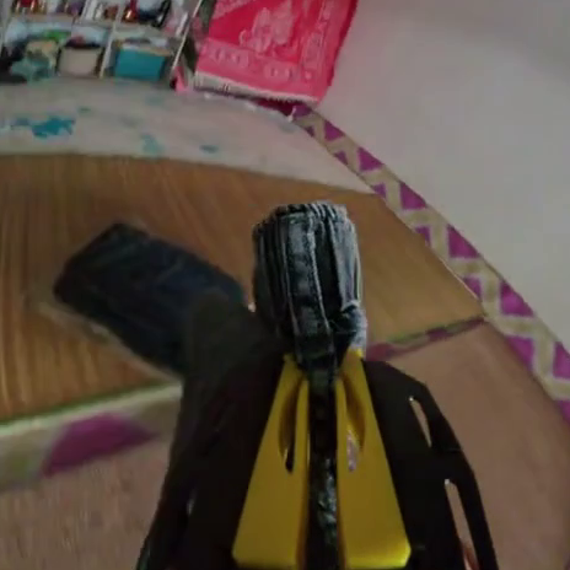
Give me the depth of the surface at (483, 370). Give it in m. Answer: 1.197 m
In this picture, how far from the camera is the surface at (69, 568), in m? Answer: 0.354 m
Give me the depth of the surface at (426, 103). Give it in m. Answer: 1.899 m
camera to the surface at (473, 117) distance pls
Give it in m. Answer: 1.672 m
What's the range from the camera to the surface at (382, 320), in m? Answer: 1.143 m
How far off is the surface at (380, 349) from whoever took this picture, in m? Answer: 1.026 m
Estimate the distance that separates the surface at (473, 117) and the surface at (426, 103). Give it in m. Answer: 0.332 m
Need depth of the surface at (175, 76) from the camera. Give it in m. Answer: 2.290 m
